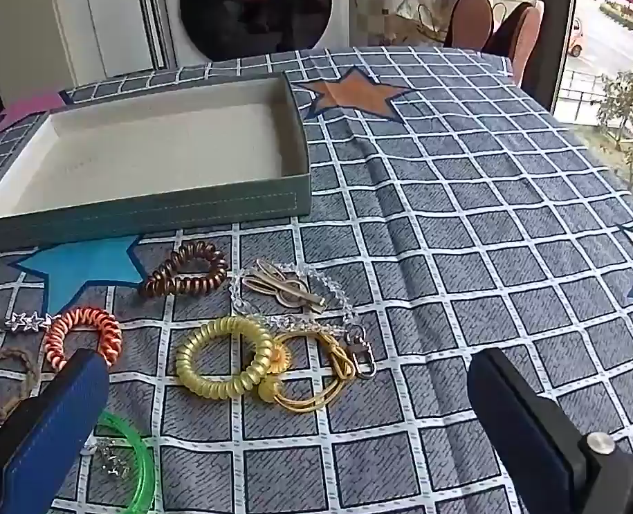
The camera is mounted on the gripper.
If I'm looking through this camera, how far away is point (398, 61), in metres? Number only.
0.550
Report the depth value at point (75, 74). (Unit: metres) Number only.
0.993
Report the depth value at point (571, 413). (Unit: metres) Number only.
0.196
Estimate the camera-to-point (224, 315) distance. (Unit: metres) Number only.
0.253
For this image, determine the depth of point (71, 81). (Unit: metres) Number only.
0.987
